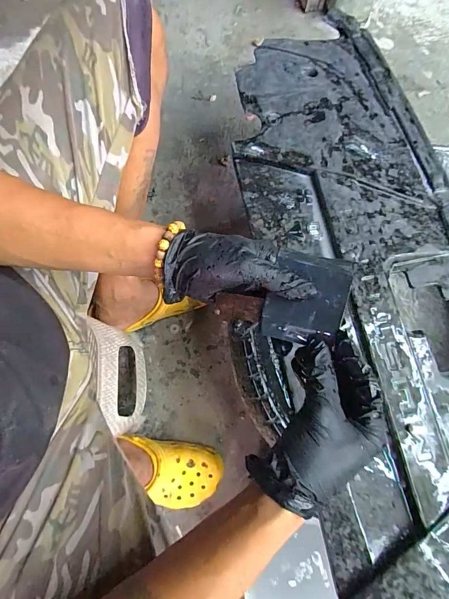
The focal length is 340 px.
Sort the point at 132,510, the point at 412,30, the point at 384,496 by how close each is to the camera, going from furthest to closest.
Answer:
the point at 412,30, the point at 384,496, the point at 132,510

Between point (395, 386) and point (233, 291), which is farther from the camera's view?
point (395, 386)

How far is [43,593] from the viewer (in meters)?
0.281

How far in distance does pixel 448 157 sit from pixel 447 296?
236 mm

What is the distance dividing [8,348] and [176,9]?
102.3cm

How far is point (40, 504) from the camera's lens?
324mm

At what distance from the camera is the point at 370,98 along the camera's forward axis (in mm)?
576

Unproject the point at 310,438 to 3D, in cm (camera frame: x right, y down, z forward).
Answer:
(6.5, 10.5, 25.7)

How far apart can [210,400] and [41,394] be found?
407 mm

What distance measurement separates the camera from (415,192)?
53.1 centimetres

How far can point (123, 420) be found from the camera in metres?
0.567

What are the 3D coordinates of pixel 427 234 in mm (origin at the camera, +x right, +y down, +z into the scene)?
(312, -100, 520)

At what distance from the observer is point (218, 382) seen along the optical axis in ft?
2.227

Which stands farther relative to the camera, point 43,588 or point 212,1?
point 212,1

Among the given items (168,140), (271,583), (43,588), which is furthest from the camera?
(168,140)

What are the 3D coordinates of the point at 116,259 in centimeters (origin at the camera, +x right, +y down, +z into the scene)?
(-10.0, -3.7, 31.4)

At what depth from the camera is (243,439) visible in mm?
646

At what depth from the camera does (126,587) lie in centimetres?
24.7

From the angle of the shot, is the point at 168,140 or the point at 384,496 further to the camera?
the point at 168,140

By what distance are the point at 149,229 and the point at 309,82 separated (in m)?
0.451

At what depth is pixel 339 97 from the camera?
563mm

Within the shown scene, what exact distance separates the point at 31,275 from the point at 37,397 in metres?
0.166

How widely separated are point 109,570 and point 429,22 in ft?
4.373
